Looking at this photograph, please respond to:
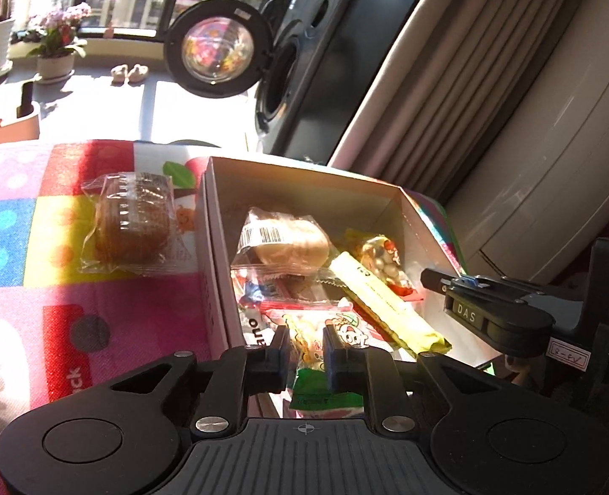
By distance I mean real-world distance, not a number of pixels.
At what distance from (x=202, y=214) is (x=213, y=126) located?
55.79 inches

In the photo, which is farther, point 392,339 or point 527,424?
point 392,339

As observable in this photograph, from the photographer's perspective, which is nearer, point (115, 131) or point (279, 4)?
point (115, 131)

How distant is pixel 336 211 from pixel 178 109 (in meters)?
1.509

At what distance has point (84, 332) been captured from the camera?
0.529 feet

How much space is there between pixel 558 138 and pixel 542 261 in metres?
0.263

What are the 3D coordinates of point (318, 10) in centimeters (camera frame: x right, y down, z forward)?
(4.4, -77.0, 81.7)

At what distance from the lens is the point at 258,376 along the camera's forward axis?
0.094 m

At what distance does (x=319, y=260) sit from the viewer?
0.223 m

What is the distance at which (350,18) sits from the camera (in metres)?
0.691

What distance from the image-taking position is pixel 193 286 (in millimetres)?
221

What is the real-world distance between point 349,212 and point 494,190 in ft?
1.619

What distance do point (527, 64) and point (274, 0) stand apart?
160.3 centimetres

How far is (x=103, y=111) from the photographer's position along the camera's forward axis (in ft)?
4.029

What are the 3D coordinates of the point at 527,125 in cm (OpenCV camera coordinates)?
(48.5, -26.8, 52.6)

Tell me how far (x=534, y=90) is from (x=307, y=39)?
721 millimetres

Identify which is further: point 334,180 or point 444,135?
point 444,135

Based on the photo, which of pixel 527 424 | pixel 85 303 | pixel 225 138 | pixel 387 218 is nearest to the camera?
pixel 527 424

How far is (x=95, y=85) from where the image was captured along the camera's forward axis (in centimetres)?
135.9

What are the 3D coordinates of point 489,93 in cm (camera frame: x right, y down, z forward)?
(37.8, -32.0, 51.6)

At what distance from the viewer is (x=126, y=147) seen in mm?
297

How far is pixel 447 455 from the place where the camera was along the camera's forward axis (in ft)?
0.152

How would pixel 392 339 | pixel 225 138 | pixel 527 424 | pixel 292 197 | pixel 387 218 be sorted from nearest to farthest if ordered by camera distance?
1. pixel 527 424
2. pixel 392 339
3. pixel 292 197
4. pixel 387 218
5. pixel 225 138
